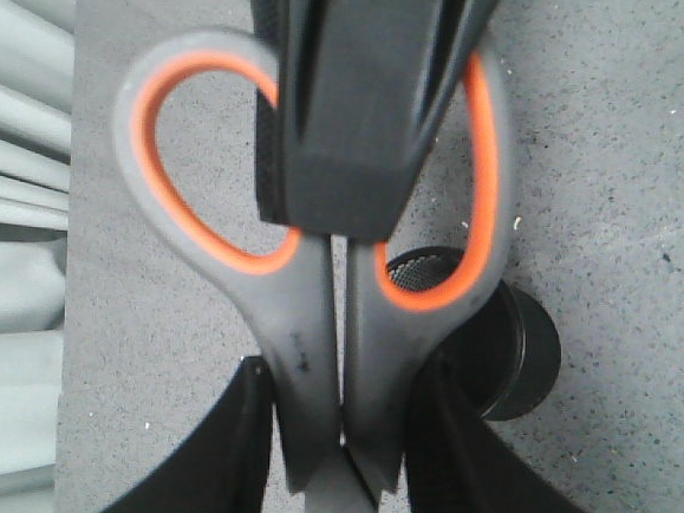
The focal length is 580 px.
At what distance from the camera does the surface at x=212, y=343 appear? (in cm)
49.0

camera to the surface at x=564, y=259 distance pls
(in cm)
35.5

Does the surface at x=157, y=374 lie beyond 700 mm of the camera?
no

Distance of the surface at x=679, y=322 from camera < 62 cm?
yes

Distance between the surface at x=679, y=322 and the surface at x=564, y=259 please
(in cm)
6.9

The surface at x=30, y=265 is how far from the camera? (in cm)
62.8

